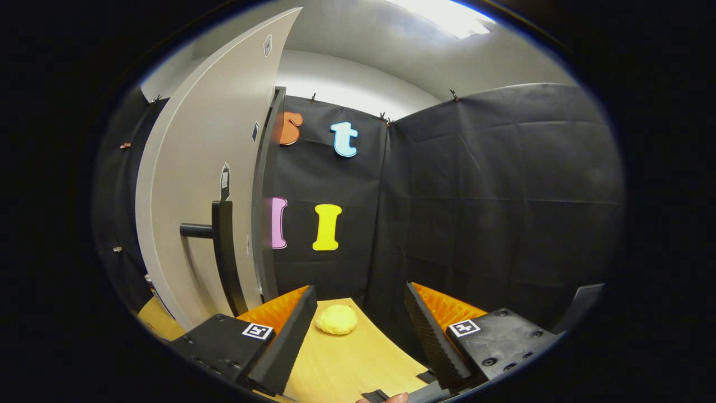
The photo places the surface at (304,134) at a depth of 86 cm.
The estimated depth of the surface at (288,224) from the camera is 85 cm.
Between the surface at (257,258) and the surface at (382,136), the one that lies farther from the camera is the surface at (382,136).
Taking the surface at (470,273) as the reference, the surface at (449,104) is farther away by 13 cm.
